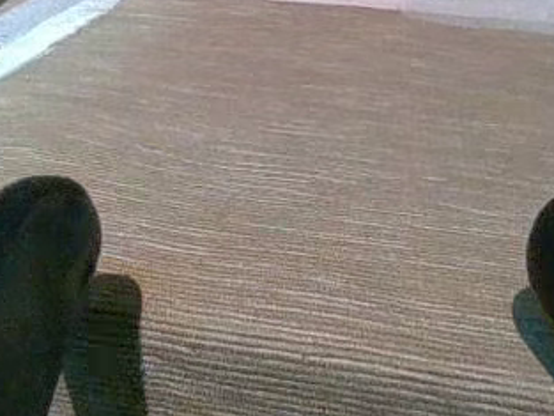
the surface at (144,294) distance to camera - 12.0 cm
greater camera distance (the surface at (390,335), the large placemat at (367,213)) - the large placemat at (367,213)
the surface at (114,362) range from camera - 11.3 cm
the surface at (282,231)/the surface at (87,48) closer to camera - the surface at (282,231)
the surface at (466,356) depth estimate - 11.0 cm
